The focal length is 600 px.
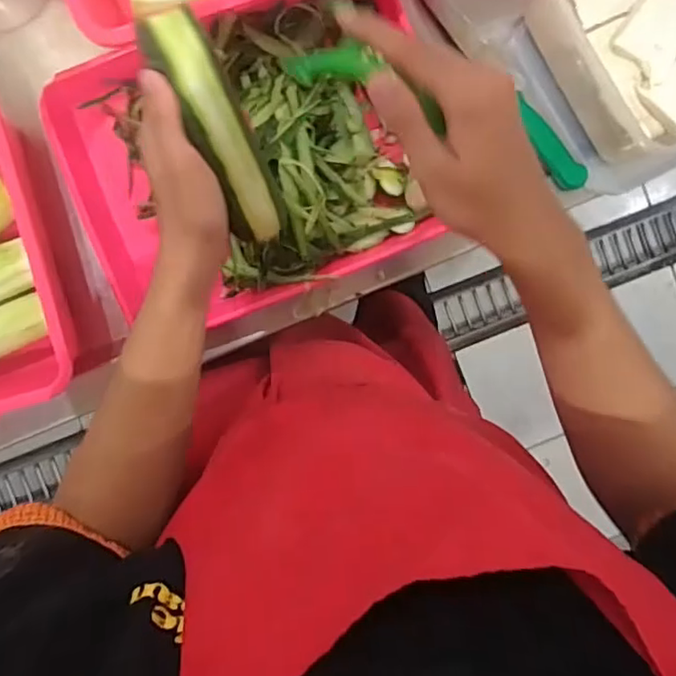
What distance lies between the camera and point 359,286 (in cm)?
62.9

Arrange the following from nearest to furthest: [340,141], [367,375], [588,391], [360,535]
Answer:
[360,535] < [588,391] < [367,375] < [340,141]

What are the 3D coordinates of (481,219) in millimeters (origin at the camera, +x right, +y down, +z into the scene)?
(81, -68, 339)

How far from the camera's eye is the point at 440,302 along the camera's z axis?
4.978 feet

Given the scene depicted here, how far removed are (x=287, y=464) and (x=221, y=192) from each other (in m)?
0.180

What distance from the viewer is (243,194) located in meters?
0.402

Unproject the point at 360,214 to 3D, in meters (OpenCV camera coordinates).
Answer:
(0.023, -0.127, 0.601)

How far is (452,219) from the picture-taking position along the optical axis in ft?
1.124

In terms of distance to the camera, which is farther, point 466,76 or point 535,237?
point 535,237

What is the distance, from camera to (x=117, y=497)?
407mm

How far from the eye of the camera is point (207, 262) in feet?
1.313

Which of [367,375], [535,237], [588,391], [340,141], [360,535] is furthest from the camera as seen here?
[340,141]

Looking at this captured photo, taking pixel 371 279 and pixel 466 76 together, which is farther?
pixel 371 279

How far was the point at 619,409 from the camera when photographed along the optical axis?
14.97 inches

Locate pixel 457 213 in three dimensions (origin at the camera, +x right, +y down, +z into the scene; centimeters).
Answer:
(6.8, -7.2, 34.0)

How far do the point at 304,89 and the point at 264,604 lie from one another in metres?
0.467

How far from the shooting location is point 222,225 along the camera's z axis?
396mm

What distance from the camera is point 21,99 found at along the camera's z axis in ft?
1.884

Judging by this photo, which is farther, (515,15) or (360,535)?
(515,15)

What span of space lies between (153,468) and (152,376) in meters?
0.062

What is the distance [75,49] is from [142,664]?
23.49 inches

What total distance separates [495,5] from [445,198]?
1.343ft

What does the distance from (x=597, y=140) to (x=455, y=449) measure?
425 millimetres
